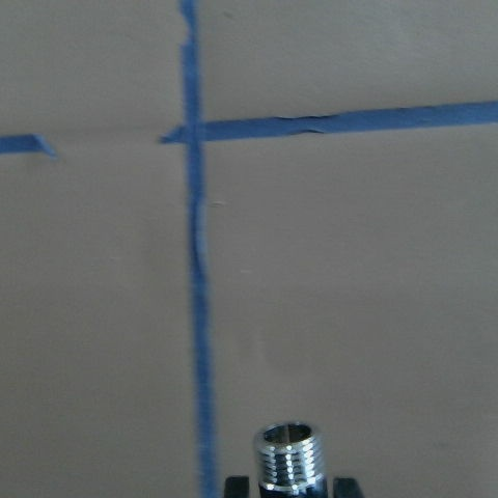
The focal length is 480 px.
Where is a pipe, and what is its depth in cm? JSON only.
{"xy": [287, 457], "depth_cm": 13.9}
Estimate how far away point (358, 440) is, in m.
0.232
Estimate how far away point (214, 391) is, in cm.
24.7
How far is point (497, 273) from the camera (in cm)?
22.0
